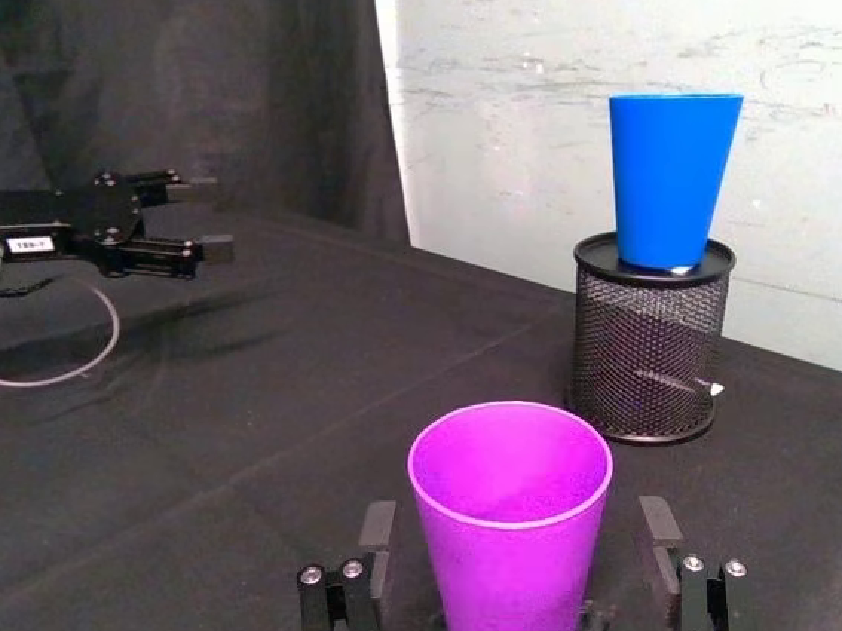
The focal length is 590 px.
The real-world width of the tall blue cup at (671, 140) is close to 1.9 inches.
Looking at the purple cup at (510, 477) and the tall blue cup at (671, 140), what sits nearer the lens is the purple cup.
The longest side of the tall blue cup at (671, 140) is approximately 3.2 inches.
